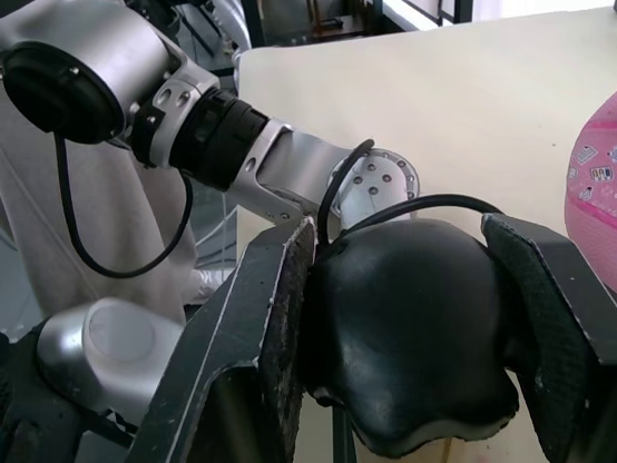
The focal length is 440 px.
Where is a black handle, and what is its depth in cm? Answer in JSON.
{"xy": [412, 352], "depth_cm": 6.8}
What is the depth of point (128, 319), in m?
0.394
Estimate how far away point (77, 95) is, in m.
0.225
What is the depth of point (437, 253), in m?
0.079
